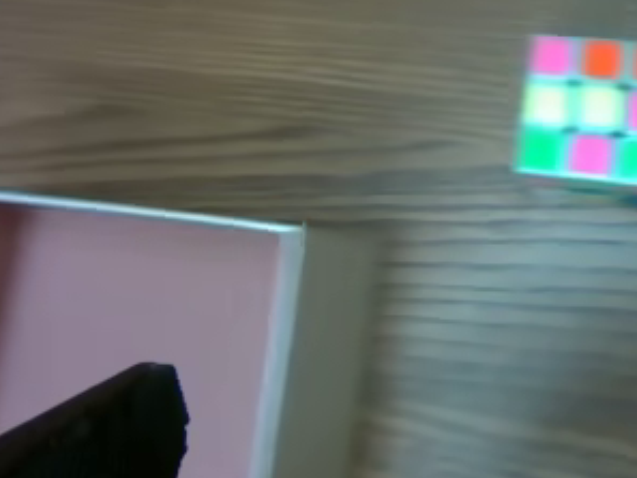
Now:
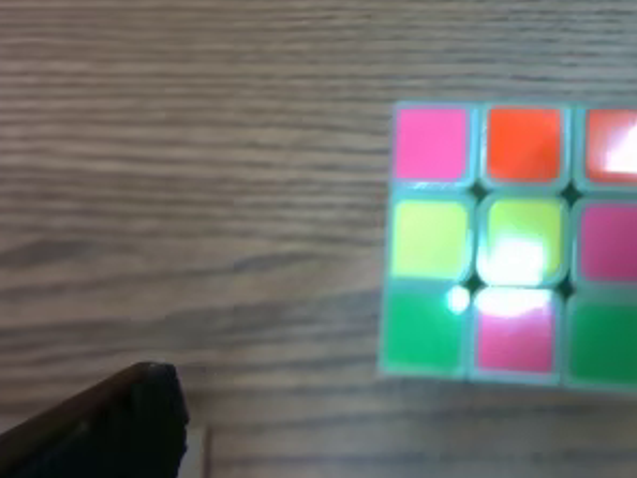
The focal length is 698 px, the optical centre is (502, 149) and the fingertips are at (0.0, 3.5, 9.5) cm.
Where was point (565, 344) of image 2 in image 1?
[615, 161]
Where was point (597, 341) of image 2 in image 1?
[632, 160]
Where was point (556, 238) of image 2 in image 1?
[616, 108]
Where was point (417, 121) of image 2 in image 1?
[543, 44]
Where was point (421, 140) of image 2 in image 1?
[546, 53]
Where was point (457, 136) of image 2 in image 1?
[566, 53]
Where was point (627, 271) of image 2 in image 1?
out of view
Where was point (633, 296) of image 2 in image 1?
out of view
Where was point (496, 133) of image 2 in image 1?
[587, 53]
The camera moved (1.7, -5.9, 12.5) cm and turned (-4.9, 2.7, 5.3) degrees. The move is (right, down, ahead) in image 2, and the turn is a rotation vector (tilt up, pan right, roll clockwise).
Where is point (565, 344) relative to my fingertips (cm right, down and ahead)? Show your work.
Match in image 1: (615, 161)
Lens distortion: small
Without the rotation = (615, 161) rotated by (4.9, -2.7, -5.3) degrees = (580, 92)
Disparity in y = 92 - 344 = -252 px
Pixels from centre = 92 - 149 = -57 px
Depth = (focal length * move down - pixels from centre * move ahead) / disparity = (698 * (-5.9) - (-57) * 12.5) / (-252) = (-4118.2 - (-712.5)) / (-252) = -3405.7 / (-252) = 13.5 cm
Right of the camera = (x - centre x) * depth / focal length = (565 - 502) * 13.5 / 698 = 1.2 cm
Down from the camera = (y - centre y) * depth / focal length = (344 - 149) * 13.5 / 698 = 3.8 cm
Offset = (right, down, depth) - fingertips = (1.2, 3.8, 13.5) - (0.0, 3.5, 9.5) = (1.2, 0.3, 4.0) cm
Would closing now pinch that exact spot? no
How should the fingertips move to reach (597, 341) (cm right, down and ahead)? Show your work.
Match in image 1: (632, 160)
Lens distortion: small
Without the rotation = (632, 160) rotated by (4.9, -2.7, -5.3) degrees = (596, 90)
Disparity in y = 90 - 341 = -251 px
Pixels from centre = 90 - 149 = -59 px
Depth = (focal length * move down - pixels from centre * move ahead) / disparity = (698 * (-5.9) - (-59) * 12.5) / (-251) = (-4118.2 - (-737.5)) / (-251) = -3380.7 / (-251) = 13.5 cm
Right of the camera = (x - centre x) * depth / focal length = (597 - 502) * 13.5 / 698 = 1.8 cm
Down from the camera = (y - centre y) * depth / focal length = (341 - 149) * 13.5 / 698 = 3.7 cm
Offset = (right, down, depth) - fingertips = (1.8, 3.7, 13.5) - (0.0, 3.5, 9.5) = (1.8, 0.2, 4.0) cm
Would closing now pinch that exact spot? no
